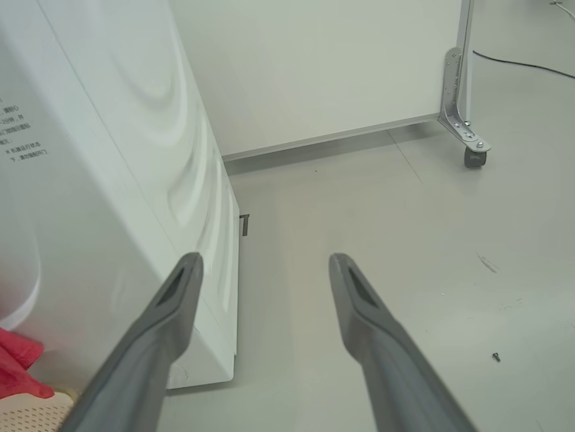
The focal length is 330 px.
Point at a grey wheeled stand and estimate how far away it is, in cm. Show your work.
Location: (450, 119)
Endpoints: (444, 66), (474, 168)
Size in pixels = √((474 - 444)² + (168 - 66)²) = 106 px
True size ≈ 24.6 cm
Depth = focal length × true size / size in pixels = 330 × 24.6 / 106 = 76.6 cm
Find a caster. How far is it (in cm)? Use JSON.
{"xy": [473, 158], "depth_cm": 71.6}
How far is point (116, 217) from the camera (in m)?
0.26
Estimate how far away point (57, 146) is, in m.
0.21
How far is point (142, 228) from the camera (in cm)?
28.9
